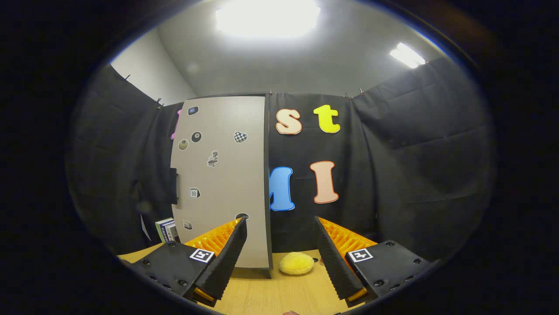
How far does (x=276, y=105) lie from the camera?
0.99 meters

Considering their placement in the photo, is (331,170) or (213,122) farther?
(331,170)

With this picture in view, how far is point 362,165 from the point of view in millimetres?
856

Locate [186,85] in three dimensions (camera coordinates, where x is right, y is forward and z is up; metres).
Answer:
(-1.746, 1.721, 1.593)

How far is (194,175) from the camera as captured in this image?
1.458ft

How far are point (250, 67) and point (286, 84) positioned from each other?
26.77 inches

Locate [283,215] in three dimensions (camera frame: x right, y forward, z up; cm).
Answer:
(-0.4, 81.4, -35.8)

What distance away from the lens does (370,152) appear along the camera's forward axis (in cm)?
85.7

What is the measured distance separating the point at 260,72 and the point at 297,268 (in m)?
2.50

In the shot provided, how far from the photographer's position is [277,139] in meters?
0.92

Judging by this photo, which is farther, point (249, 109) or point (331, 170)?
point (331, 170)

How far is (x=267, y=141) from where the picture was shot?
48.1 cm

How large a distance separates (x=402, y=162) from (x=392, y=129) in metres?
0.25

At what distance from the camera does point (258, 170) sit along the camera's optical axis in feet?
1.52

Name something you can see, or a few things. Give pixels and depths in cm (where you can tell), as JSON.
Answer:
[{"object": "tabletop", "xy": [270, 297]}, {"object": "yellow shoe", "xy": [296, 264], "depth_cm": 48.9}, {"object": "shoe cabinet", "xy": [222, 183], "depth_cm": 45.1}]

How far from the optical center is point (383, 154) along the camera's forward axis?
79.2 cm

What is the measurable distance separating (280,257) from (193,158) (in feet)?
2.27

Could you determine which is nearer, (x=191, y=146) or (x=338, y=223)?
(x=191, y=146)
